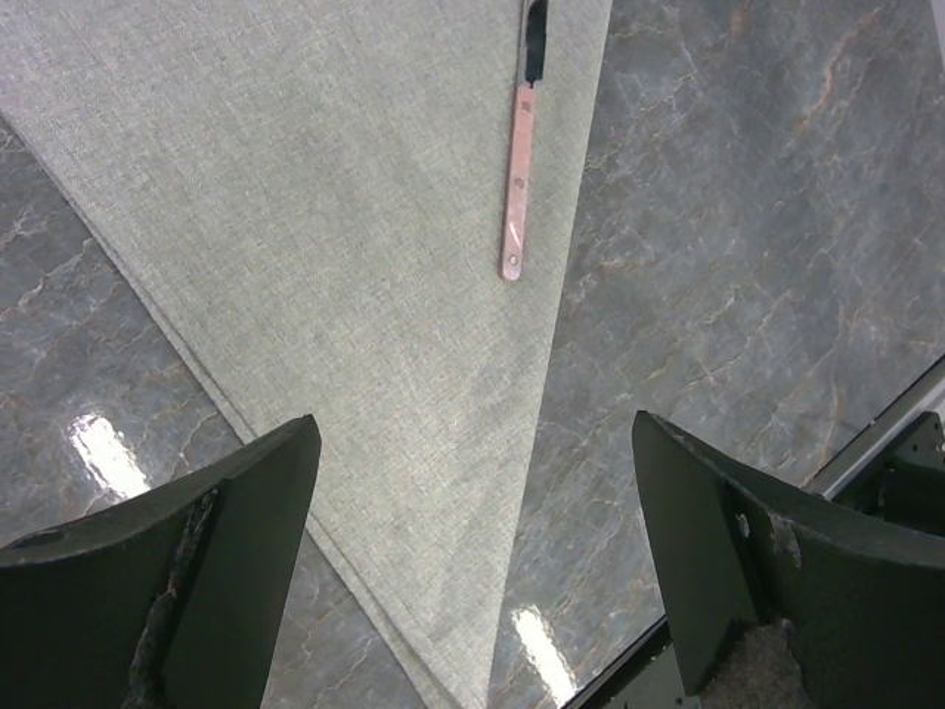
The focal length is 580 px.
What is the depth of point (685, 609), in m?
0.113
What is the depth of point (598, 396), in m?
0.388
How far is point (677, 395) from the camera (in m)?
0.420
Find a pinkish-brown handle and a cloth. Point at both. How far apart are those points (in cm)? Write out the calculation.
Pinkish-brown handle: pixel (523, 118), depth ≈ 34.5 cm
Cloth: pixel (284, 166), depth ≈ 29.2 cm
Gap in the image plane ≈ 13.3 cm
Depth gap = 34.5 - 29.2 = 5.3 cm
Total distance = √(gap in the image plane² + depth gap²) = √(13.3² + 5.3²) = 14.3 cm
